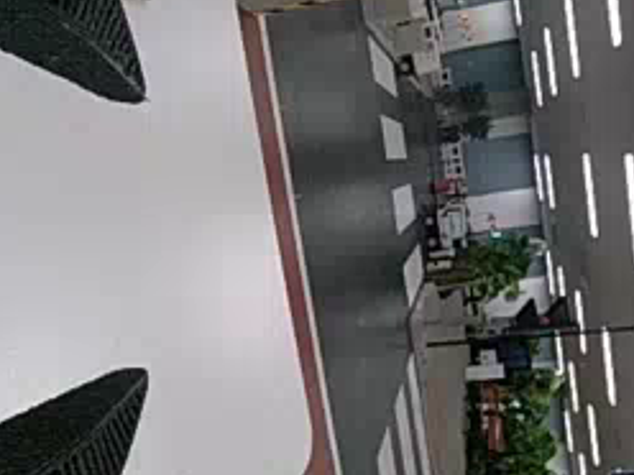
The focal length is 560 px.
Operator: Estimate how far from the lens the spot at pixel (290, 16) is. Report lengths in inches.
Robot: 143.9 in.
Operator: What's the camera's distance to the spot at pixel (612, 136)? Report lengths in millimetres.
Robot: 6510 mm.
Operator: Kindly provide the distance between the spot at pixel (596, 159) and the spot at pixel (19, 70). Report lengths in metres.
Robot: 8.326 m.
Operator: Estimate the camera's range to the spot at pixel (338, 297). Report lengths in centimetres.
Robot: 393.8 cm.
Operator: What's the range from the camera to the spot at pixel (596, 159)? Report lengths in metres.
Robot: 7.497 m.
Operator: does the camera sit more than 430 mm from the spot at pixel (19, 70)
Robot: No.
